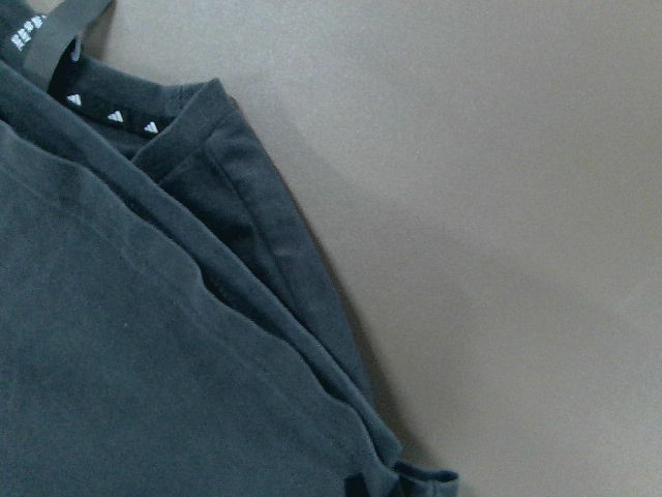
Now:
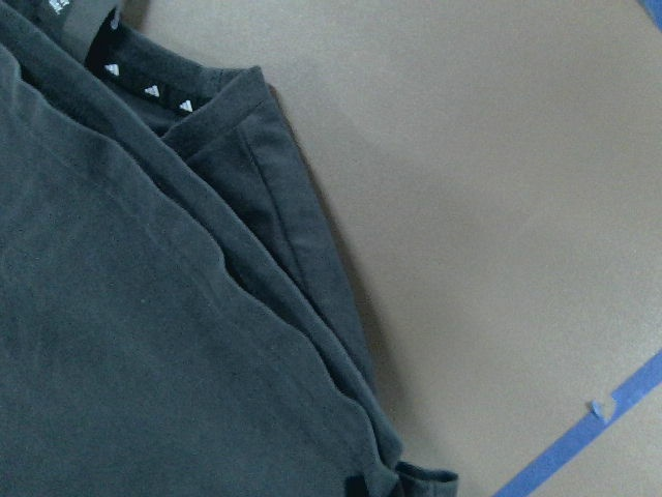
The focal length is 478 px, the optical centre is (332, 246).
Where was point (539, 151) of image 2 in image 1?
[643, 205]
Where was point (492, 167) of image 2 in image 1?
[592, 222]
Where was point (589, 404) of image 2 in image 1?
out of view
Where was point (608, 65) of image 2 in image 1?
out of view
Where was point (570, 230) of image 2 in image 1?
out of view
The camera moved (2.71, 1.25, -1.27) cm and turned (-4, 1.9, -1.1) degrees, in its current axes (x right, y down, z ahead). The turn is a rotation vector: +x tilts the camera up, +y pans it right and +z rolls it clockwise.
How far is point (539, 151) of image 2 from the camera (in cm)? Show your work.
Match in image 1: (643, 205)
Lens distortion: small
Without the rotation = (643, 205) rotated by (4, -1.9, 1.1) degrees = (624, 178)
Parallax in x = 624 - 539 = 85 px
Pixels from centre = 624 - 332 = 292 px
Depth = (focal length * move right - pixels from centre * move ahead) / parallax = (478 * 2.71 - 292 * (-1.27)) / 85 = (1295.38 - (-370.84)) / 85 = 1666.22 / 85 = 19.6 cm
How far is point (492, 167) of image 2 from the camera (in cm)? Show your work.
Match in image 1: (592, 222)
Lens distortion: small
Without the rotation = (592, 222) rotated by (4, -1.9, 1.1) degrees = (574, 194)
Parallax in x = 574 - 492 = 82 px
Pixels from centre = 574 - 332 = 242 px
Depth = (focal length * move right - pixels from centre * move ahead) / parallax = (478 * 2.71 - 242 * (-1.27)) / 82 = (1295.38 - (-307.34)) / 82 = 1602.72 / 82 = 19.5 cm
